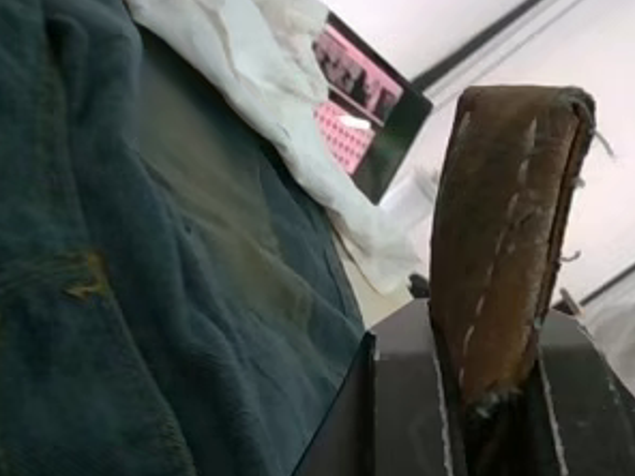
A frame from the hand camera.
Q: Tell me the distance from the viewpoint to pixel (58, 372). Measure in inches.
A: 8.4
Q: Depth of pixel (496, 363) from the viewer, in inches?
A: 2.9
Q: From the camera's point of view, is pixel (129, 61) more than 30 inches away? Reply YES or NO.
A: NO
